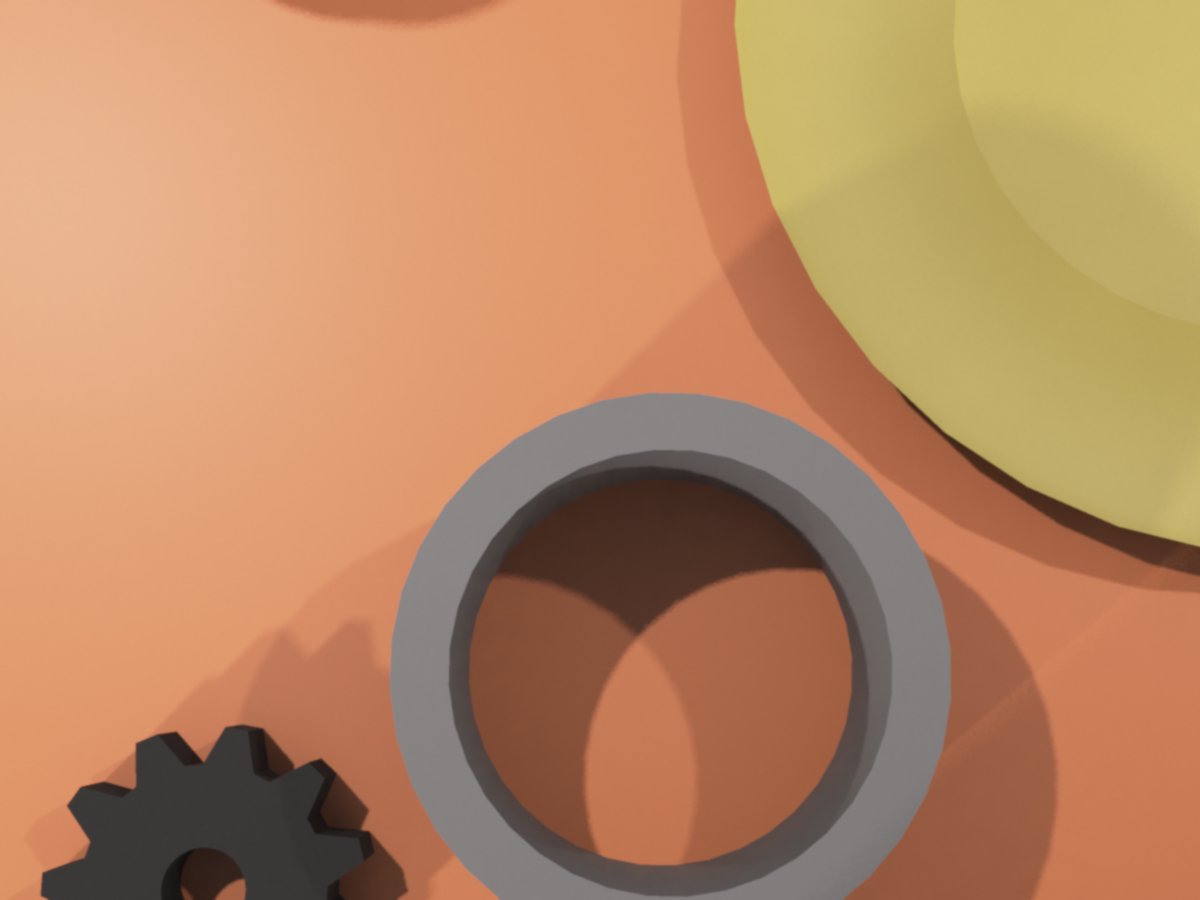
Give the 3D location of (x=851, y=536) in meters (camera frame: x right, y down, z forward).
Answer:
(0.043, 0.015, 0.303)

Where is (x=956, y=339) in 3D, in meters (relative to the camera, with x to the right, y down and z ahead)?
(0.070, -0.022, 0.343)

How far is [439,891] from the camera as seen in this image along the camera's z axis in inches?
13.49

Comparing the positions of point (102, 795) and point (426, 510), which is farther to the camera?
point (426, 510)

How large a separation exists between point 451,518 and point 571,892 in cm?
6.7

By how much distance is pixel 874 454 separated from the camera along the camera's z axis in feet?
1.16

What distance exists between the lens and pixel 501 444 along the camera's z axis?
1.160ft

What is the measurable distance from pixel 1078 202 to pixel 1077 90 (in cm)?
2.3

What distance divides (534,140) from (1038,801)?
0.547 feet

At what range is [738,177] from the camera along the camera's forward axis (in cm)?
36.0

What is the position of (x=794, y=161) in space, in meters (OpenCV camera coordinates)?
(0.038, -0.057, 0.345)

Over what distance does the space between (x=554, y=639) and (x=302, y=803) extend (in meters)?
0.06

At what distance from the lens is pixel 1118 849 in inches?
13.54

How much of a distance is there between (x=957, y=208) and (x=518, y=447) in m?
0.11

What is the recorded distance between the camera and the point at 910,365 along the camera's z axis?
339 millimetres

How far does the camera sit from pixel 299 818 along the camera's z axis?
329 mm

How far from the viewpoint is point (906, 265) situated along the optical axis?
13.59 inches

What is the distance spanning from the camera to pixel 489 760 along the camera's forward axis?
0.34 meters

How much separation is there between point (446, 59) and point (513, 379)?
69 mm
